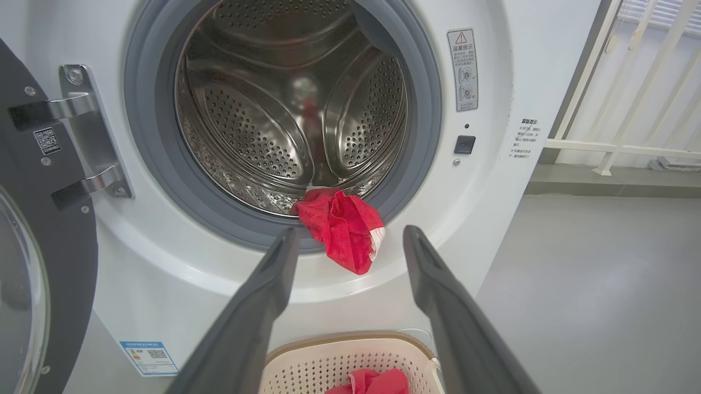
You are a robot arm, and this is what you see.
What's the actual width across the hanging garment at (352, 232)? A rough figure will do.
about 8 cm
